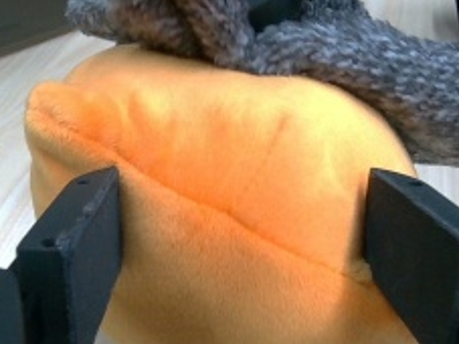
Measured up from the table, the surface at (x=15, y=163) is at 0.0 cm.
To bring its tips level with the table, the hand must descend 8.4 cm.
